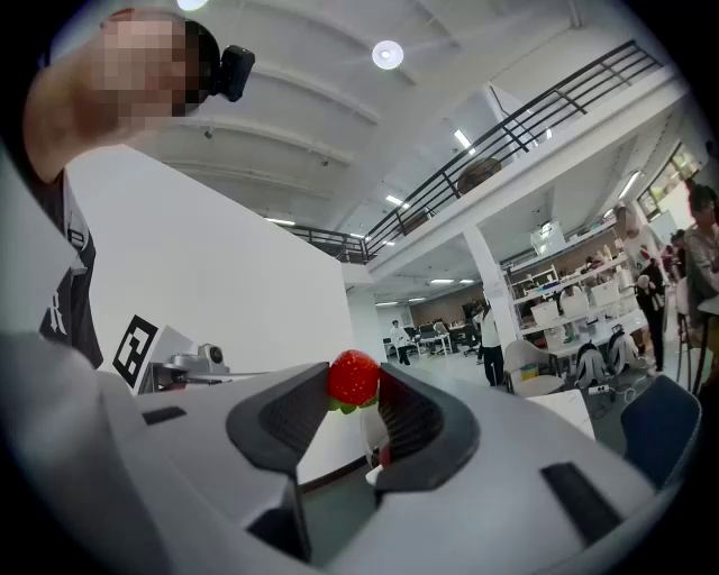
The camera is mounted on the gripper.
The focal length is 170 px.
Query: At which pixel can you see a red strawberry, and how far away, in m?
Result: <352, 377>, 0.1 metres
